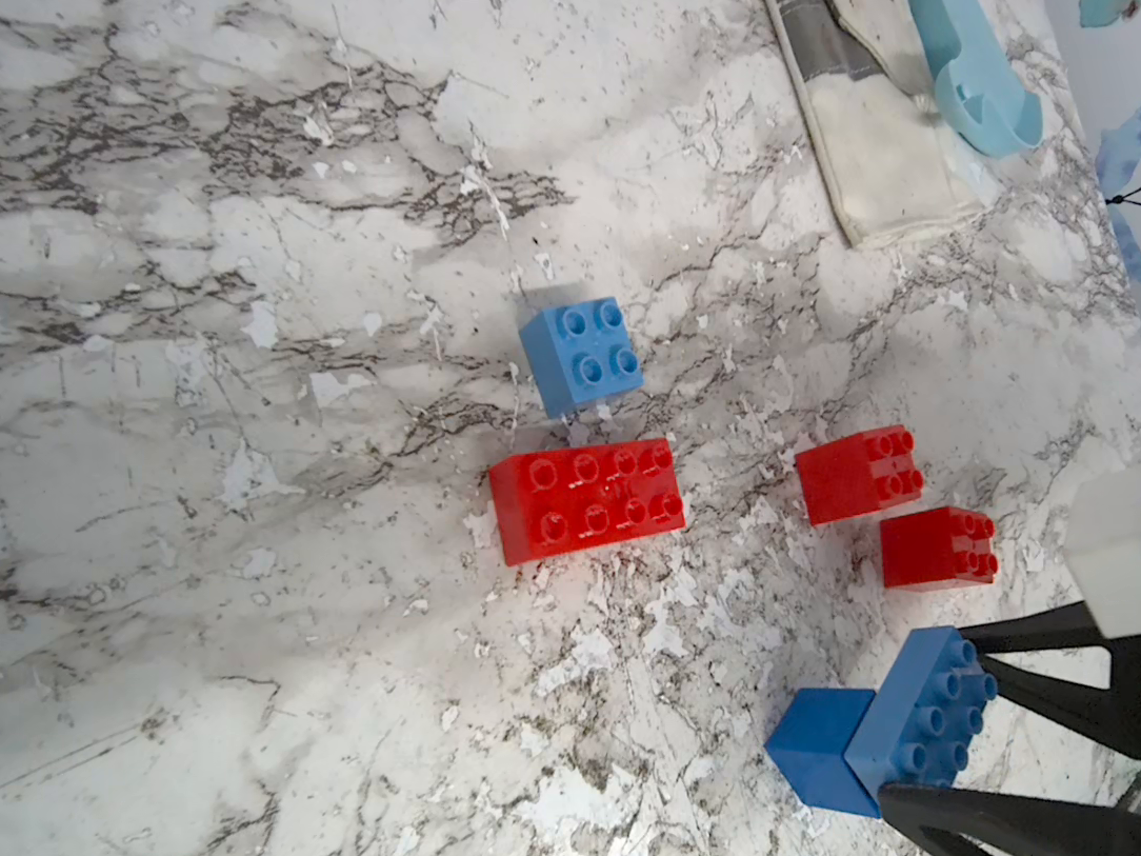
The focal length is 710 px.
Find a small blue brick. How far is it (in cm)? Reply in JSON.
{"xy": [584, 365], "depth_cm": 24.6}
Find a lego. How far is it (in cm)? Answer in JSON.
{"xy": [592, 497], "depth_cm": 23.5}
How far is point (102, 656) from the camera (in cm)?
17.2
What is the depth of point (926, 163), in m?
0.423
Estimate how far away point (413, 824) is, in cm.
20.6
